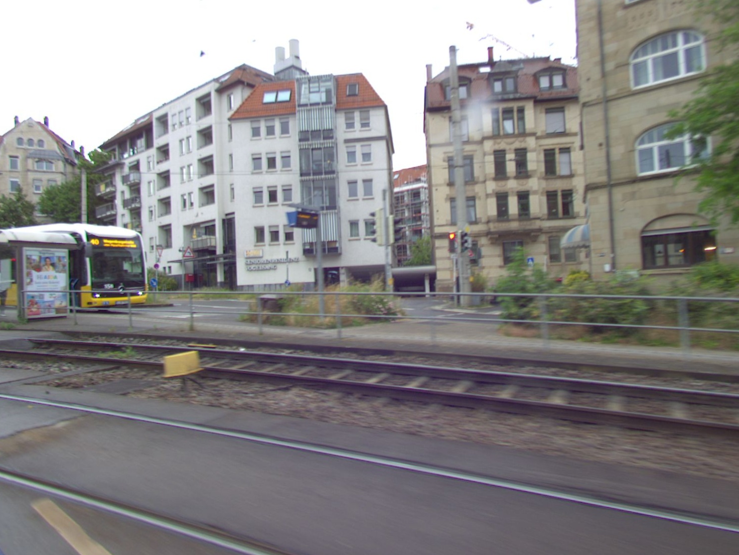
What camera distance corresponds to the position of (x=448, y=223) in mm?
39845

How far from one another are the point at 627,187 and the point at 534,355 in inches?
559

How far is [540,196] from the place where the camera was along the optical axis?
129 feet

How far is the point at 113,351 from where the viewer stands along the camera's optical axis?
34.5ft

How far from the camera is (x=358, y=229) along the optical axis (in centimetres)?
4061

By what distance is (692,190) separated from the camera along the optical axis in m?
15.0

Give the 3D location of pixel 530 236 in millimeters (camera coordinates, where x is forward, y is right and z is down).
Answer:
(39182, 12464, -3078)

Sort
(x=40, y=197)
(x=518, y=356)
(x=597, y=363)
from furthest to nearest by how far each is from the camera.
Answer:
(x=40, y=197)
(x=518, y=356)
(x=597, y=363)

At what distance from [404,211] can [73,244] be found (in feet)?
215

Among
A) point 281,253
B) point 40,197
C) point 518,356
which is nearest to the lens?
point 518,356

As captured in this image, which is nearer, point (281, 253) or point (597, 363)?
point (597, 363)

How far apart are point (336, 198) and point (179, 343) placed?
114ft

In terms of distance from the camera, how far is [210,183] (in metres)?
46.9

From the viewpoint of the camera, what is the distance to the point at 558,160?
39.1m

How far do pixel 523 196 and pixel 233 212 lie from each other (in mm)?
25469

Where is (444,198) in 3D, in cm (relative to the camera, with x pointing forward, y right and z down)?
(3995, 600, -610)

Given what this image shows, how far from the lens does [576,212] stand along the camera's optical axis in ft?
128

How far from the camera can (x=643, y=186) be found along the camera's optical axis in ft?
63.8

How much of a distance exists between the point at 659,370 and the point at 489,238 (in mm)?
32517

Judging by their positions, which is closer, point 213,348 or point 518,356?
point 518,356

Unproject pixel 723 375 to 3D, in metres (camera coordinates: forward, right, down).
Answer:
(6.89, 4.76, 1.28)

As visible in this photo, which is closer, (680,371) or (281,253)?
(680,371)

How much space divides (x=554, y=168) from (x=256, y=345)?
40552 millimetres
